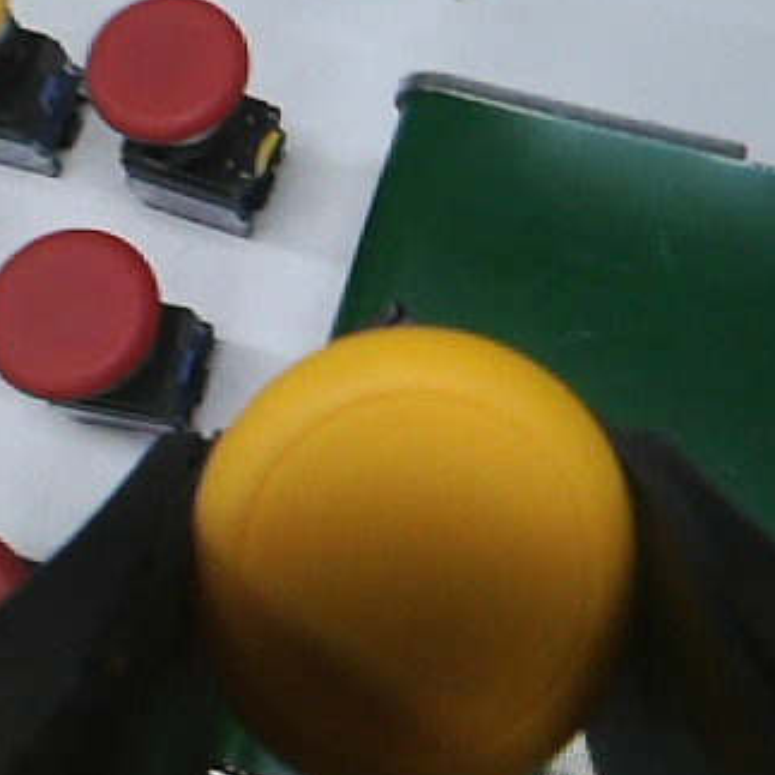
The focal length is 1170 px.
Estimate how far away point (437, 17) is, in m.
0.356
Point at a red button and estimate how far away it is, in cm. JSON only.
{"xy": [166, 70], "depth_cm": 26.9}
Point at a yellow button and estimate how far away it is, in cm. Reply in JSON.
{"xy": [416, 509], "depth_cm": 10.1}
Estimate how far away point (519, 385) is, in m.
0.105
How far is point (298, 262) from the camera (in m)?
0.331
